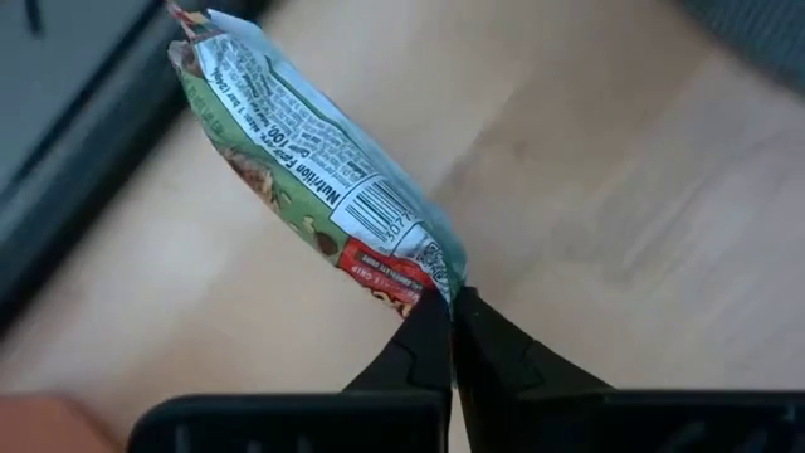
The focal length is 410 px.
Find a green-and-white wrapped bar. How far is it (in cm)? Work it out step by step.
Position in the image: (315, 176)
Opposite edges: (263, 201), (346, 118)
Apparent span = √((346 − 263)² + (201 − 118)²) = 117 px
Real span ≈ 3.4 cm
Depth = focal length × real span ÷ apparent span = 410 × 3.4 ÷ 117 = 11.9 cm
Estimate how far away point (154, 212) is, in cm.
18.2
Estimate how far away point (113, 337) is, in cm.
17.8
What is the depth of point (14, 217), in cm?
18.2
